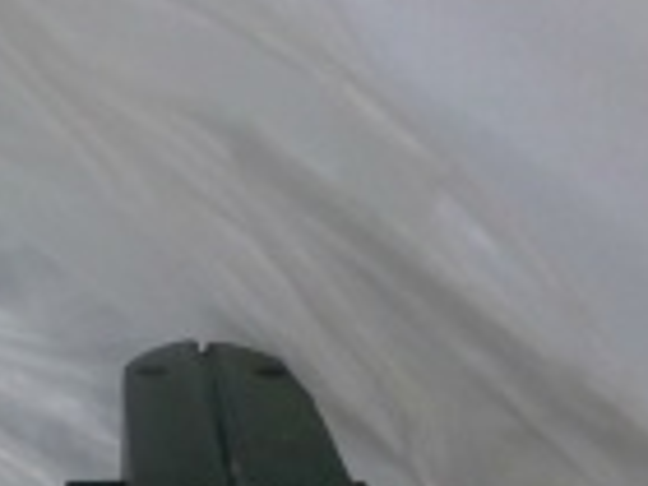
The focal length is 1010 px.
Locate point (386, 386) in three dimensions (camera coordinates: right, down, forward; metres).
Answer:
(0.008, 0.019, 0.133)

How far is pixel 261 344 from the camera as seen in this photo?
134 mm

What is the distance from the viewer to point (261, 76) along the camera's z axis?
164 millimetres

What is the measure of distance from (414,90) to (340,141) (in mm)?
18

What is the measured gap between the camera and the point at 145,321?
13.2 cm

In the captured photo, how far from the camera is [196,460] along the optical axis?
0.279 ft

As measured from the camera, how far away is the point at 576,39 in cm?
17.5

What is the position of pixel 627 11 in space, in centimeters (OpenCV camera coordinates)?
(4.6, -3.6, 17.8)

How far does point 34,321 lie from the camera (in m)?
0.132

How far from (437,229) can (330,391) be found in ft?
0.100

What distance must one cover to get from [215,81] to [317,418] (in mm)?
81

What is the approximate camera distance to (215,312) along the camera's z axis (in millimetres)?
134

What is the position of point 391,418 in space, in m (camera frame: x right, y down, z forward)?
(0.008, 0.023, 0.131)

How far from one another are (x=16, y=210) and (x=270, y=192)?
3.6 centimetres

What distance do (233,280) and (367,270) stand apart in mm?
19

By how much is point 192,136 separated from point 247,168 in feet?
0.033

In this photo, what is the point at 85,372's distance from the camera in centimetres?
12.8

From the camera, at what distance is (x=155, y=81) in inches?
6.25
